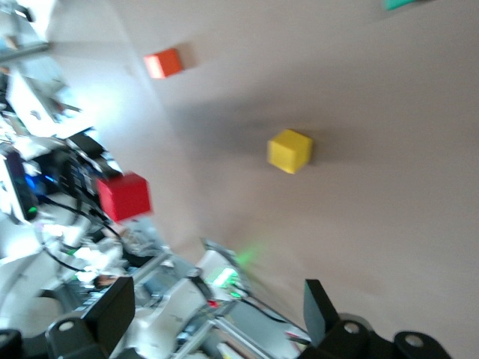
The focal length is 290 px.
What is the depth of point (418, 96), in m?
0.331
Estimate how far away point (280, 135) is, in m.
0.492
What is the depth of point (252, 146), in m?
0.598
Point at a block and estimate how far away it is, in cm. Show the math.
Location: (290, 149)
Endpoints: (269, 140), (309, 160)
Size in the image = √((309 - 269)² + (160 - 140)²) = 45 px
Physical size ≈ 7.6 cm
Distance from the camera = focal length · physical size / size in the image = 290 · 7.6 / 45 = 49.0 cm
